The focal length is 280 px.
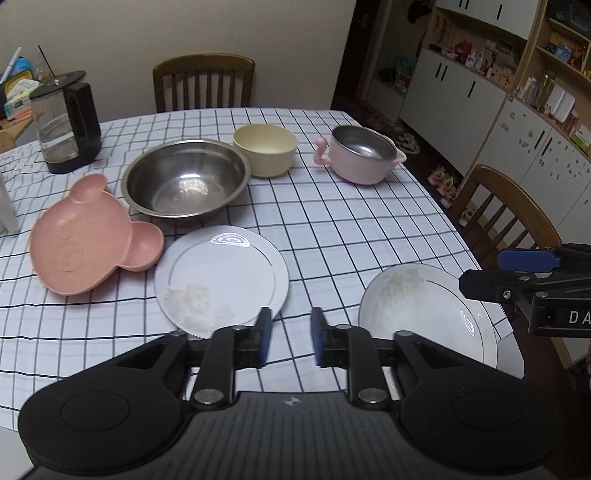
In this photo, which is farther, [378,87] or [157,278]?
[378,87]

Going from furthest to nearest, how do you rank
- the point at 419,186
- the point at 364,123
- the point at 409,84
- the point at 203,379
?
the point at 364,123 > the point at 409,84 > the point at 419,186 > the point at 203,379

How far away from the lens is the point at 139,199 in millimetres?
355

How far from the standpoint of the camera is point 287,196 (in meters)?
0.451

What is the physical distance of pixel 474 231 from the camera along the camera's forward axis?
1.738 m

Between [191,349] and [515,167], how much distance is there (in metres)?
2.138

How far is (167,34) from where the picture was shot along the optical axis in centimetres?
86.2

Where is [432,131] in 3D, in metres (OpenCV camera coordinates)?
(1.222, -0.974, 2.146)

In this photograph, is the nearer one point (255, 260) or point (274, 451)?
point (274, 451)

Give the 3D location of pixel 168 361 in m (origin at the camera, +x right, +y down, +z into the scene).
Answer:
(-0.037, 0.036, 0.071)

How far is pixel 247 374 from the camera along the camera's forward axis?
0.255 metres

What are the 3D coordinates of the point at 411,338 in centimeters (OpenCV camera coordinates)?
(4.2, 3.5, 9.0)

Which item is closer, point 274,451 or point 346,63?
point 274,451

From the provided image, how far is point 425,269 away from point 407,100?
8.560 ft

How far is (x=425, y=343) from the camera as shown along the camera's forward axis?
8.4 centimetres

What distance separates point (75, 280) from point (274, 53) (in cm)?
125.8

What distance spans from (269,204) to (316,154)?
0.131 m

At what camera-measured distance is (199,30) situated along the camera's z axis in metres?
0.903

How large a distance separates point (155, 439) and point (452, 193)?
7.459 feet

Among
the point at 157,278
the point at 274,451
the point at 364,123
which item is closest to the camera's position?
the point at 274,451

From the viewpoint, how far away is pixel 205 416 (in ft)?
0.163

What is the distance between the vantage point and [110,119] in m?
1.047

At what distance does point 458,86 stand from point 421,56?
552 mm
